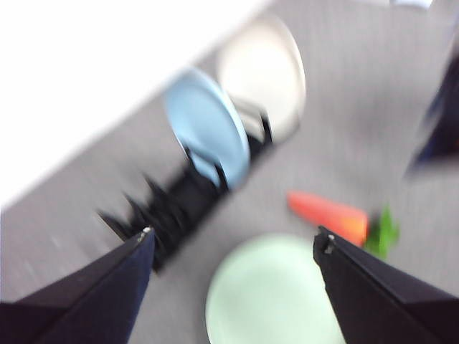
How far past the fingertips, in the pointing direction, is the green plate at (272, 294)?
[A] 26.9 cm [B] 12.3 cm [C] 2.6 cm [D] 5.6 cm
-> [A]
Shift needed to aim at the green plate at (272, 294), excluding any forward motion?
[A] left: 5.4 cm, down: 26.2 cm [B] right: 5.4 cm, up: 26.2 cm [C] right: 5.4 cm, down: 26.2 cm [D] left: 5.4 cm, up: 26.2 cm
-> [C]
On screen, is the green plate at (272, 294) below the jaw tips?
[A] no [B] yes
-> [B]
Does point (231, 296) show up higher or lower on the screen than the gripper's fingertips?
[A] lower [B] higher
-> [A]
